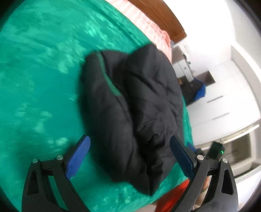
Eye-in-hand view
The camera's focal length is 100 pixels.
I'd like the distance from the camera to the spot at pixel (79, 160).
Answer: About 8.0 cm.
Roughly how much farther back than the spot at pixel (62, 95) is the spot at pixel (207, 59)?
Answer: About 156.1 cm.
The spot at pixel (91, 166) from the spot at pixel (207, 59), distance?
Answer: About 285.3 cm.
